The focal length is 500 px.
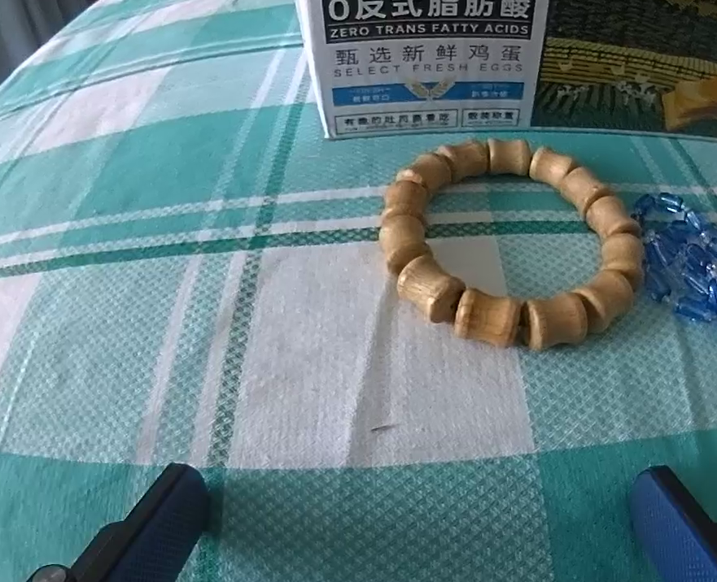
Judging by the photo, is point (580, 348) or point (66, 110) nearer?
point (580, 348)

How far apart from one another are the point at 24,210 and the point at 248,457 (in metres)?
0.18

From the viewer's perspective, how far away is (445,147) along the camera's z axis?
17.0 centimetres

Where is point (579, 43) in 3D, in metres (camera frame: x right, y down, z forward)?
(0.081, -0.098, 0.164)

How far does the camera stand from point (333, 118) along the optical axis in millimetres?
195

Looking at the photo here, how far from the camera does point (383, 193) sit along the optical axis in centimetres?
17.7

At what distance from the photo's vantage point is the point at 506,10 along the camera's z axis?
15.6 centimetres

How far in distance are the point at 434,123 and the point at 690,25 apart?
11.8cm

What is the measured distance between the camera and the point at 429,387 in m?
0.13

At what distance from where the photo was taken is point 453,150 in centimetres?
17.0

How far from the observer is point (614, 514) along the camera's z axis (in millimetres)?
97

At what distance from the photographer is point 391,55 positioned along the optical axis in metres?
0.17

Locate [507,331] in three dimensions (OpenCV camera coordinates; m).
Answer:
(0.037, 0.010, 0.122)

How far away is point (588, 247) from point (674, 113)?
0.10m

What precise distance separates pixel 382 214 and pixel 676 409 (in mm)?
103

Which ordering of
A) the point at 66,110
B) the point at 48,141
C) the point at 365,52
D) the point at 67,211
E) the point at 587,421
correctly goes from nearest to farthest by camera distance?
the point at 587,421 < the point at 365,52 < the point at 67,211 < the point at 48,141 < the point at 66,110

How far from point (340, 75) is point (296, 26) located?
16.2cm

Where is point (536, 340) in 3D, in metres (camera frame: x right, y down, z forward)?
(0.045, 0.012, 0.123)

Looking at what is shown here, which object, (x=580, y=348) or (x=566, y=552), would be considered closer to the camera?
(x=566, y=552)

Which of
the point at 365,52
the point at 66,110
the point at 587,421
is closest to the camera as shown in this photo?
the point at 587,421

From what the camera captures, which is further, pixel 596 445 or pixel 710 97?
pixel 710 97

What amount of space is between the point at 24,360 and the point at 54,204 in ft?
0.29

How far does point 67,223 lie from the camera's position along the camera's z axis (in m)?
0.19
